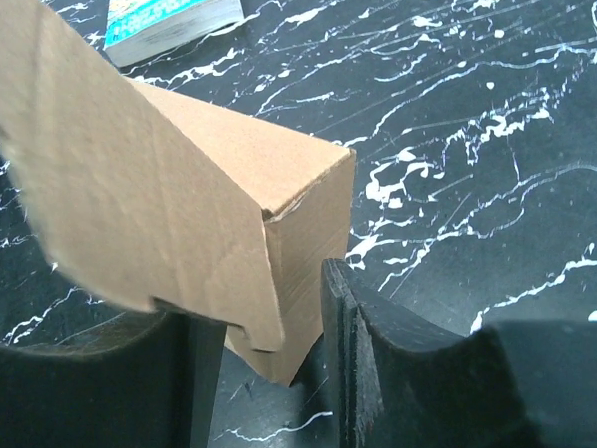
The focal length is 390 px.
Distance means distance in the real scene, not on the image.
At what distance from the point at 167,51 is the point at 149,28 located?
2.4 cm

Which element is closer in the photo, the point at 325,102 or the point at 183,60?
the point at 325,102

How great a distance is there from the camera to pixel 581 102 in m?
0.228

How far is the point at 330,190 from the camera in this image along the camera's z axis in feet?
0.474

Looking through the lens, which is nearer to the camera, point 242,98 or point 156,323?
point 156,323

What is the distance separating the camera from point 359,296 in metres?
0.102

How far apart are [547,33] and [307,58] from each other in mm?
165

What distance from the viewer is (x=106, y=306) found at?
245 mm

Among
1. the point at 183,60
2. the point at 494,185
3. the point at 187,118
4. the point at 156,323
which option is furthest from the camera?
the point at 183,60

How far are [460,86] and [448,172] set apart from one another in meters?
0.068

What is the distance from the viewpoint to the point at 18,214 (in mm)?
308

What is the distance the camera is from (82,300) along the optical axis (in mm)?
252

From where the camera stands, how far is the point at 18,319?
0.258 m

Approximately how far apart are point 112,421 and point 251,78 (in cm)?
29.2

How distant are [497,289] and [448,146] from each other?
0.091 metres

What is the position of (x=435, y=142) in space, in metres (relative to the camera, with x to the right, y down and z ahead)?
(0.084, -0.050, 0.240)

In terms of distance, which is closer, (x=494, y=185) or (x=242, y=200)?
(x=242, y=200)

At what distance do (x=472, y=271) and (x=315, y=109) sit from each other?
0.152 m

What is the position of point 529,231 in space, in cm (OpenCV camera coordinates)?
(11.8, 0.4, 20.0)

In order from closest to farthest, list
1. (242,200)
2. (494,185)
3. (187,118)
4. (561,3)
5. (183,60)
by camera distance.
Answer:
(242,200) < (187,118) < (494,185) < (561,3) < (183,60)

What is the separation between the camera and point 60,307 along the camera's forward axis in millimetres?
254

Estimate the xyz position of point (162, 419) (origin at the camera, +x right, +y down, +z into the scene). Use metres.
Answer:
(-0.026, 0.038, 0.076)

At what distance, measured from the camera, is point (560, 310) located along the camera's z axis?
0.180 m
